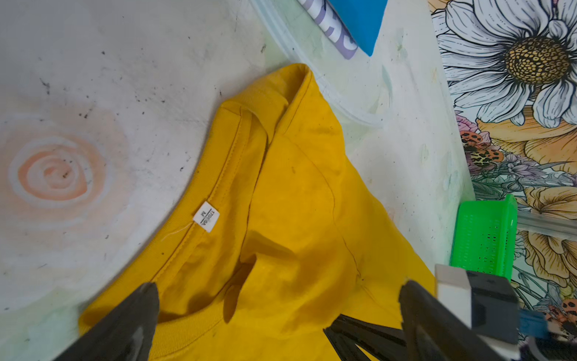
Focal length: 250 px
Seen from the camera, the spot at pixel (419,196) lies further off than the spot at pixel (329,172) by about 22 centimetres.
From the viewpoint, the spot at pixel (562,297) is farther than the spot at pixel (475,82) by approximately 20 centimetres.
The z-distance from the camera to the spot at pixel (228,85) is 17 centimetres.
The direct distance between the spot at pixel (419,196) and the spot at pixel (292,115) works out to 36 centimetres.
Of the two, the spot at pixel (518,270) and the spot at pixel (292,115), the one nearest the camera is the spot at pixel (292,115).
distance from the spot at pixel (518,270) to the spot at pixel (228,85) is roughly 99 centimetres
